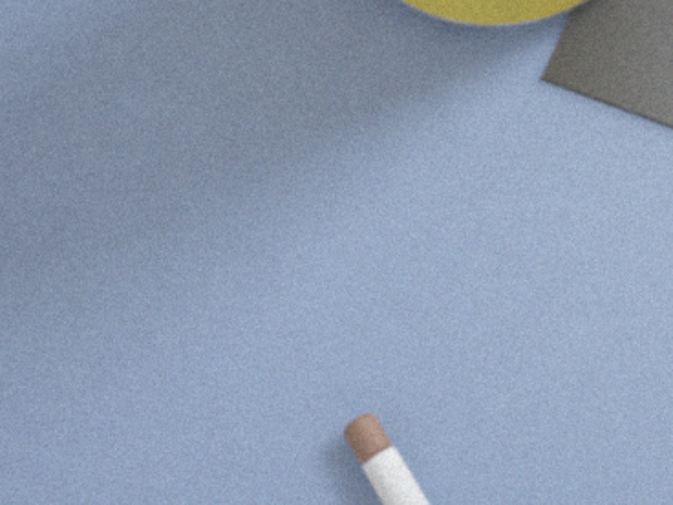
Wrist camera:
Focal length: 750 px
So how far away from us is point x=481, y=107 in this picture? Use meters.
0.175 m
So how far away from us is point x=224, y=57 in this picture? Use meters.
0.188 m
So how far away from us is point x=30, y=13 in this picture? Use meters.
0.199 m
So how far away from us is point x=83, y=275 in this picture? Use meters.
0.173 m
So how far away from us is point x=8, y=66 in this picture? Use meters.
0.195 m
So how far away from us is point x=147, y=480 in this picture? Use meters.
0.155 m
